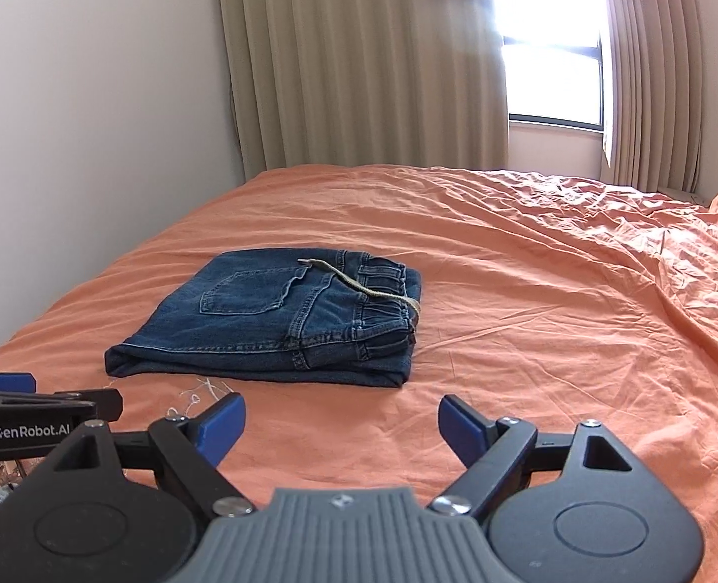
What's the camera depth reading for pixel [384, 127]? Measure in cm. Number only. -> 170.5
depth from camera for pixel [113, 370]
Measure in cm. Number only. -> 33.4
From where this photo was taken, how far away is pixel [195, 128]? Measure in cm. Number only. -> 151.1
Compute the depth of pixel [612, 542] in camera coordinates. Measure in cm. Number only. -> 3.9
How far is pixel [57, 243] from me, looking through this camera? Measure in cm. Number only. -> 85.8
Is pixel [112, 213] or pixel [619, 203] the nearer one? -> pixel [619, 203]
